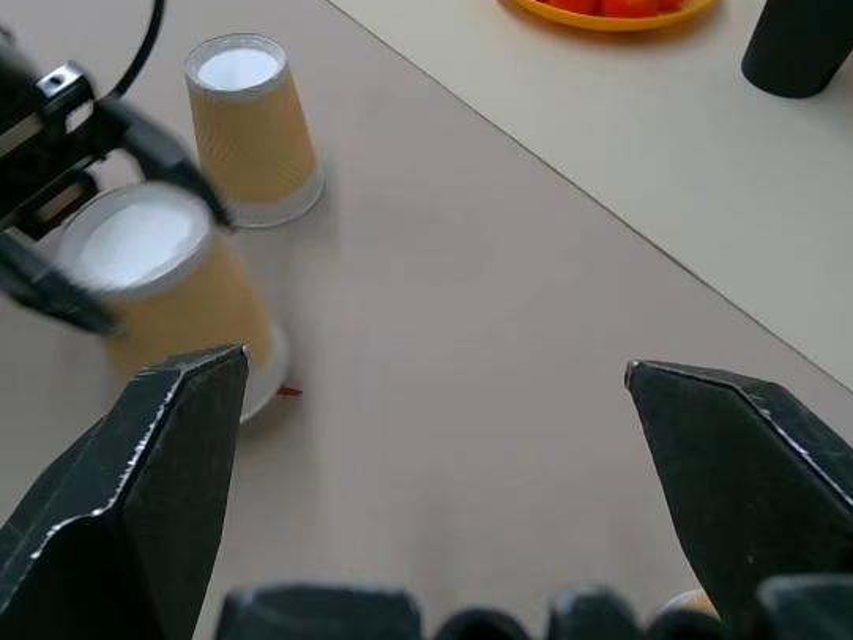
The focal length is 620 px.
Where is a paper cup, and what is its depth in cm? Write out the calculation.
Location: (249, 128)
Edges: (220, 37), (279, 225)
Size in pixels = √((279 - 220)² + (225 - 37)²) = 197 px
True size ≈ 10.5 cm
Distance from the camera = focal length × true size / size in pixels = 620 × 10.5 / 197 = 33.0 cm
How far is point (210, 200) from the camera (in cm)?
25.5
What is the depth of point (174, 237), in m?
0.226
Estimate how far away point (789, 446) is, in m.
0.065
